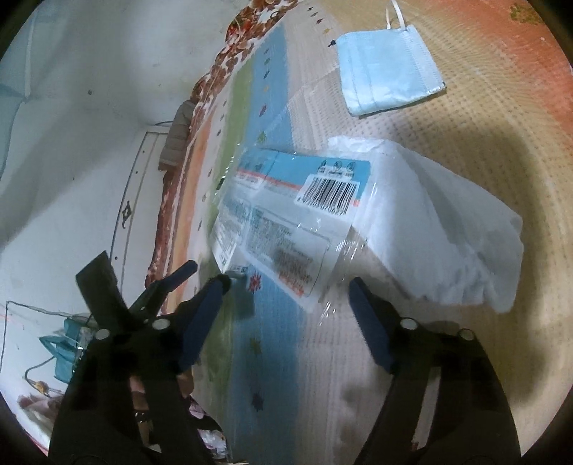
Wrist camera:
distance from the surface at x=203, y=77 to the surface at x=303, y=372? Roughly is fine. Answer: around 119 cm
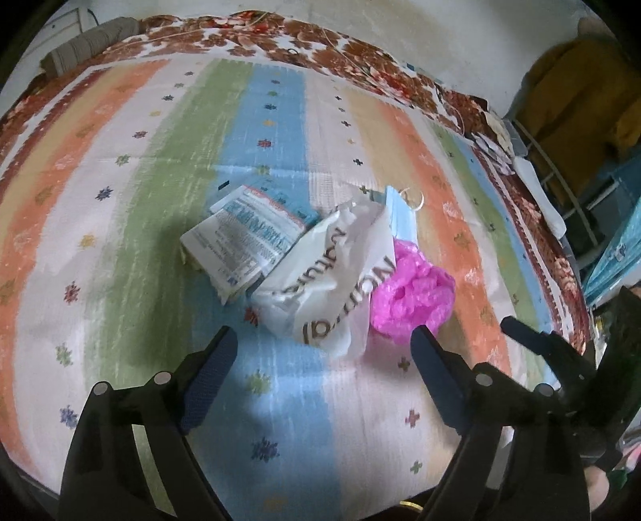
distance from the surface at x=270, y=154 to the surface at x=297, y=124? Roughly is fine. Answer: around 10 cm
